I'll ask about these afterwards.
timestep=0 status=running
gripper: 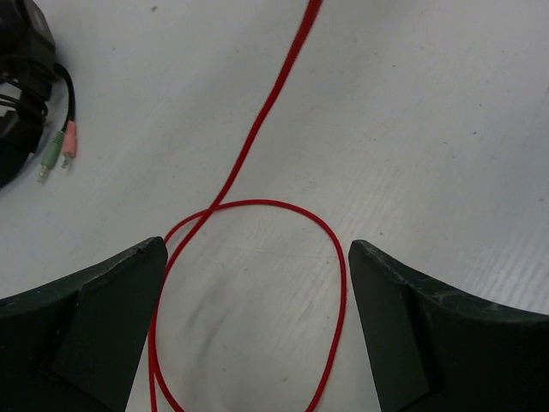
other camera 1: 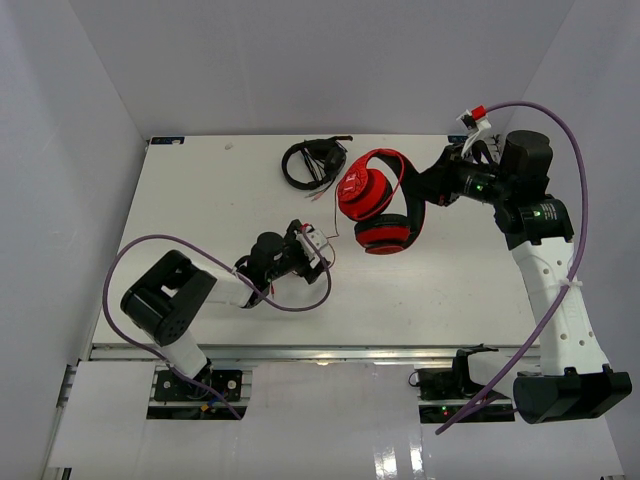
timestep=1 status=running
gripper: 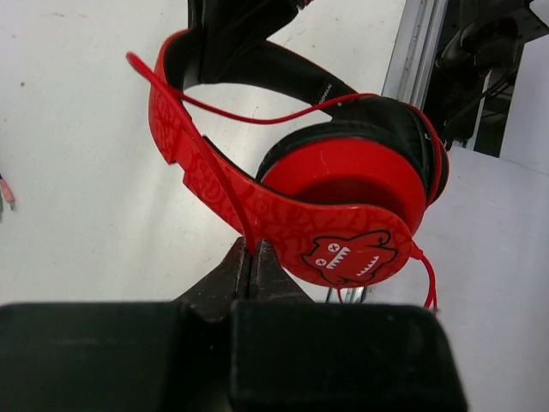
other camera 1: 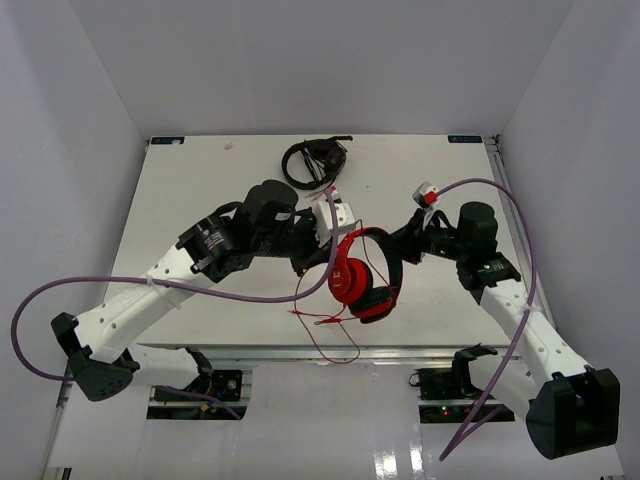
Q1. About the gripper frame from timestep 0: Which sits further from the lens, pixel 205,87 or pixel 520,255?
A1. pixel 205,87

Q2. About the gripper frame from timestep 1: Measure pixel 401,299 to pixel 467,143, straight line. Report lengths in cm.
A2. 22.3

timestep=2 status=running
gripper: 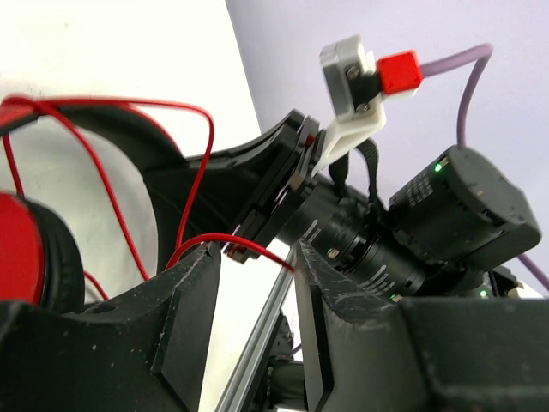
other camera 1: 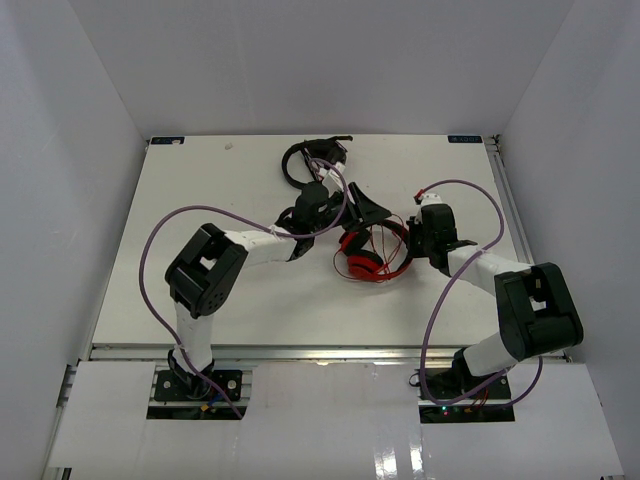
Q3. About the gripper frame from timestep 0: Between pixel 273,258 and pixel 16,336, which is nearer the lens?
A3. pixel 16,336

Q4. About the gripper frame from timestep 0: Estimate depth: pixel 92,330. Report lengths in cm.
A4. 9.1

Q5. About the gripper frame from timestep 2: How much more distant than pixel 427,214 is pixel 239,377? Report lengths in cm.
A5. 22.2

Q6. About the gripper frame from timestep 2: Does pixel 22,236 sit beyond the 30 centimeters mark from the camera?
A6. no

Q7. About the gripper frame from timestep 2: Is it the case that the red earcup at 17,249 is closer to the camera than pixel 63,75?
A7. yes

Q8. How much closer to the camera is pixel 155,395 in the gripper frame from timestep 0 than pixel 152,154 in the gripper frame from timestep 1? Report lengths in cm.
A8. 25.8

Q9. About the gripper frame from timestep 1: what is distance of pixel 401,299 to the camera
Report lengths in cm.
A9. 42.0

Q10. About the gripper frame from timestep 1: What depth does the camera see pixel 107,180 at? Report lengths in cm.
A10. 44.7

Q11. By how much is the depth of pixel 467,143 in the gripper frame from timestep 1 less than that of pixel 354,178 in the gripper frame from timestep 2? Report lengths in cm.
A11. 15.7

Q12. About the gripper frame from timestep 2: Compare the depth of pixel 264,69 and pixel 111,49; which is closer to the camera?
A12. pixel 111,49

